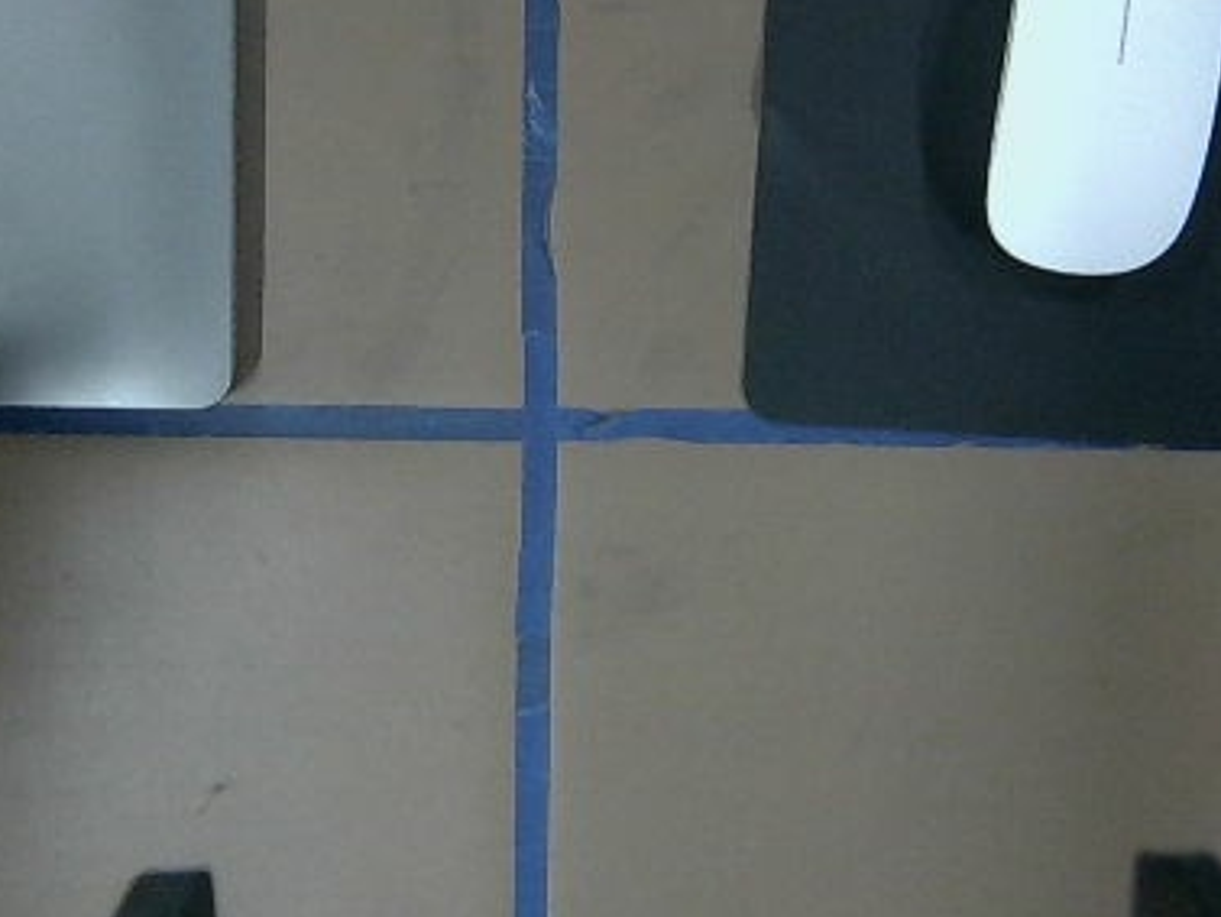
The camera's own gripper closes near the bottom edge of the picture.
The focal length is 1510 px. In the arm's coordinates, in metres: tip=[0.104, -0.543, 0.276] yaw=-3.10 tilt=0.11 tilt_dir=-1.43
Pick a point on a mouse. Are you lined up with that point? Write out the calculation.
Mouse: pixel (1112, 63)
Going straight down, the gripper lands at: (610, 546)
Error right in the picture ~ 0.138 m
Error up in the picture ~ 0.131 m
Picture right, in the arm's axes = (cos(yaw), sin(yaw)) = (cos(-3.10), sin(-3.10)) = (-0.999, -0.042)
Picture up, in the arm's axes = (-sin(yaw), cos(yaw)) = (0.042, -0.999)
Move = error right * picture right + error up * picture up = 0.138 * (-0.999, -0.042) + 0.131 * (0.042, -0.999) = (-0.132, -0.137) m
Goal = tip + move = (0.104, -0.543) + (-0.132, -0.137) = (-0.028, -0.680) m
Distance to move = sqrt((-0.132)**2 + (-0.137)**2) = 0.190 m
Lined up (within 0.02 m)? 0.190 >= 0.02, so no
